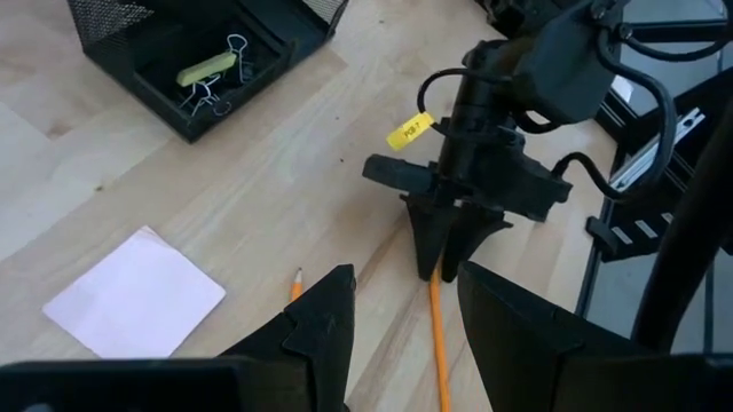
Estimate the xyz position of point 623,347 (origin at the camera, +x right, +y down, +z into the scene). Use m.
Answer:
(0.041, 0.022, 0.059)

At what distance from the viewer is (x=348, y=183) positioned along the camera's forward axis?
1.146 feet

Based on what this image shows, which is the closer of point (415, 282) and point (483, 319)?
point (483, 319)

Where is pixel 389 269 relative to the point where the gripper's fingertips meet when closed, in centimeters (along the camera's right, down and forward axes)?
(0.9, 3.5, 22.7)

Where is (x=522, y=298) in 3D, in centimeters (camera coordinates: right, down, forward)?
(3.3, 1.9, 7.9)

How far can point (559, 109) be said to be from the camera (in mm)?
238

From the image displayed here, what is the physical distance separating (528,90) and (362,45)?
24.2cm

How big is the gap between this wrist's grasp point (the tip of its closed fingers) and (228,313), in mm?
201

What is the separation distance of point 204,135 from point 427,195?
0.189m

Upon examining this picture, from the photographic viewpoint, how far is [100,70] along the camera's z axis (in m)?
0.286

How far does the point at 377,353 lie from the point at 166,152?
0.232m

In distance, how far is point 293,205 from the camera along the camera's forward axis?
0.318 m

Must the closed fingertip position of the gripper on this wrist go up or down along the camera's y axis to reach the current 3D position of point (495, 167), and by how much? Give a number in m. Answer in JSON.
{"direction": "up", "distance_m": 0.053}

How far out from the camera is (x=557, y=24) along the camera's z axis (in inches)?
8.89

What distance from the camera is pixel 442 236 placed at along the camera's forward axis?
32.9 centimetres

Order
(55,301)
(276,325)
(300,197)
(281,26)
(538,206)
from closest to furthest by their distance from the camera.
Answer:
(276,325)
(55,301)
(538,206)
(300,197)
(281,26)

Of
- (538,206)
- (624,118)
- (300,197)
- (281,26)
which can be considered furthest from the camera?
(624,118)

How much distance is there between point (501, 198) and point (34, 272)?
1.047ft

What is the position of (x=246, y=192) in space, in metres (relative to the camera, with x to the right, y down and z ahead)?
(-0.100, -0.014, 0.304)

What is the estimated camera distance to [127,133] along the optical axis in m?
0.280

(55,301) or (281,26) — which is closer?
(55,301)

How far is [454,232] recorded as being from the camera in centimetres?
34.7

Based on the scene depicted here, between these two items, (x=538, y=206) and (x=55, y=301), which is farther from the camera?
(x=538, y=206)

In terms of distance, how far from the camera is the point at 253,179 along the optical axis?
0.311 m

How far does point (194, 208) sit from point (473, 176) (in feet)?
0.731

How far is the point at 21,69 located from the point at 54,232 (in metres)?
0.126

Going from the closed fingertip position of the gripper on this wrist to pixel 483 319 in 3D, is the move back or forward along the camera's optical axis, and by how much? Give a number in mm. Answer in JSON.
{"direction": "back", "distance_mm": 23}
